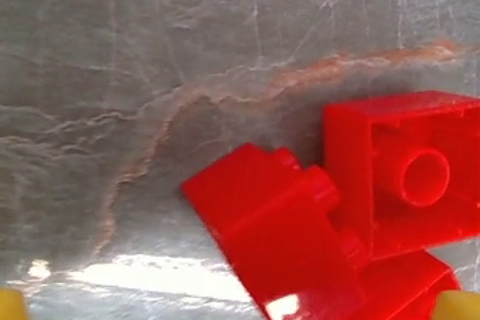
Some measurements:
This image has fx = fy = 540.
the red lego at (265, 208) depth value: 9.8 cm.
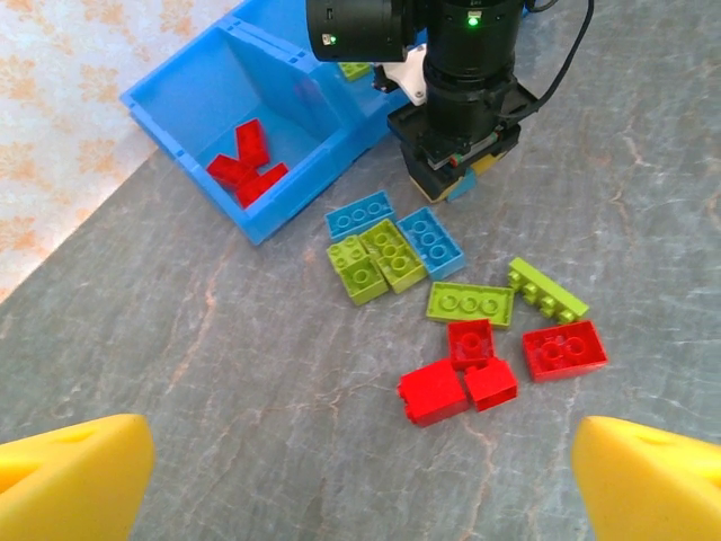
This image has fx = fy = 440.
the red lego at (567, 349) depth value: 30.3 cm.
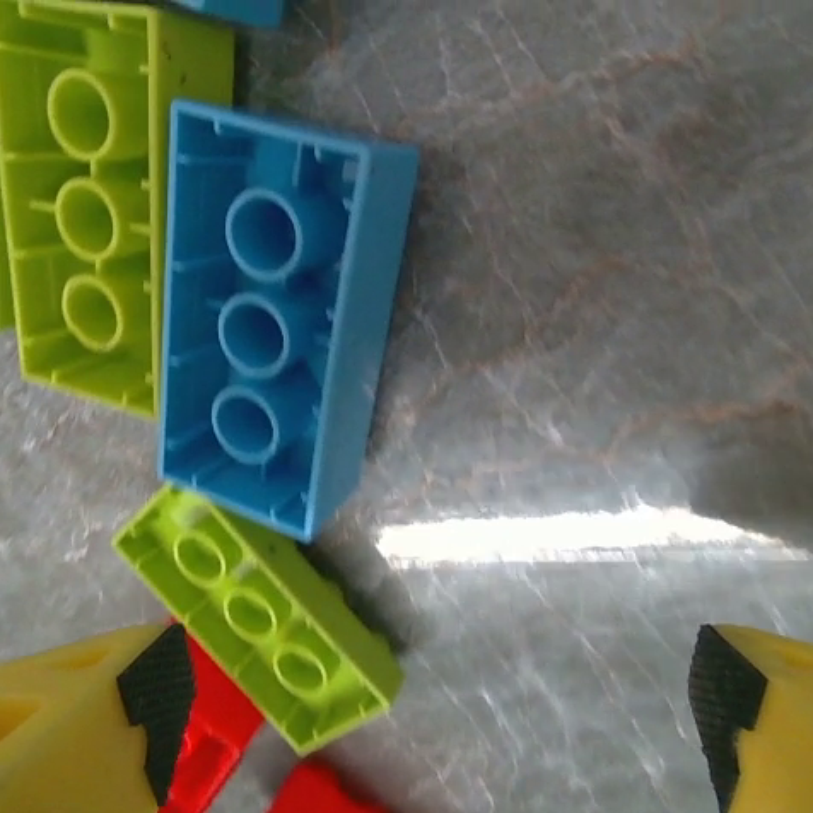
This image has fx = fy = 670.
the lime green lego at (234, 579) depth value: 14.3 cm.
